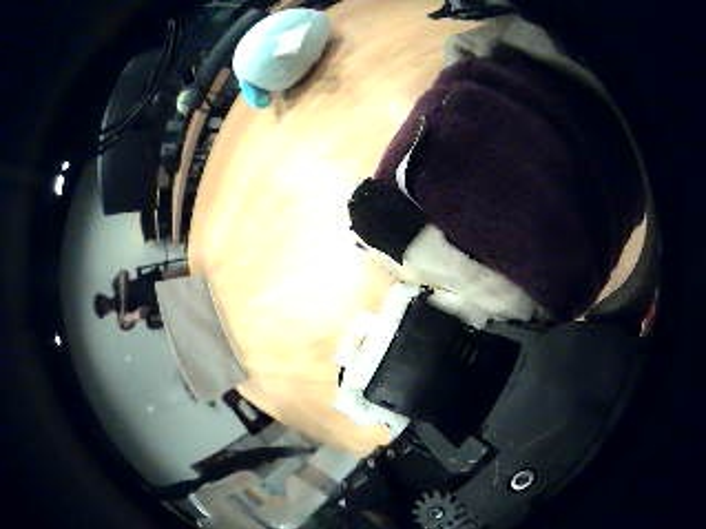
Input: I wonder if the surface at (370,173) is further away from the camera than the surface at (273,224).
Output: no
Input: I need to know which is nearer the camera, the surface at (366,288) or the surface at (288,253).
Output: the surface at (366,288)
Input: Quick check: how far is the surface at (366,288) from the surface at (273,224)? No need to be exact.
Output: 5 inches
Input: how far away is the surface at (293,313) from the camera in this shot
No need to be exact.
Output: 7 inches
